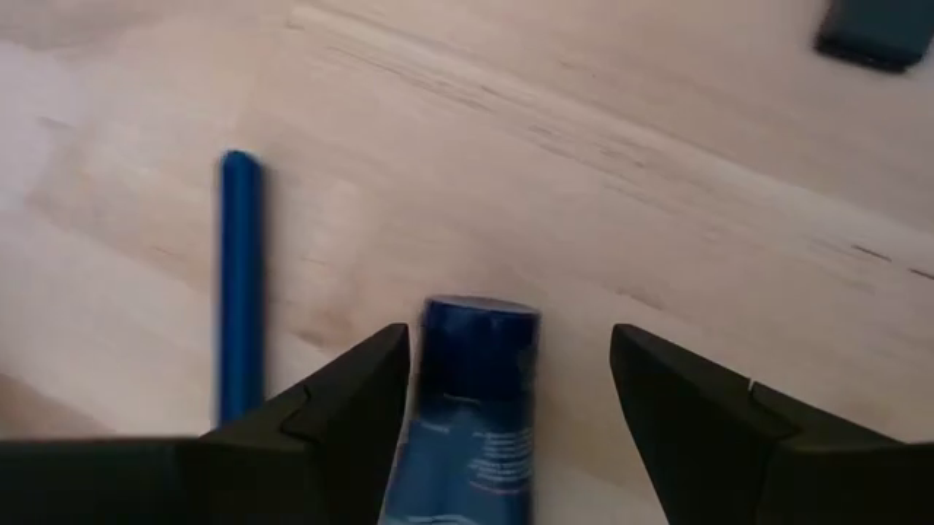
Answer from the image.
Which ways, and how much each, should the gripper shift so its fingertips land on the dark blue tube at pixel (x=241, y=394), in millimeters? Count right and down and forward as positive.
-71, 20, 9
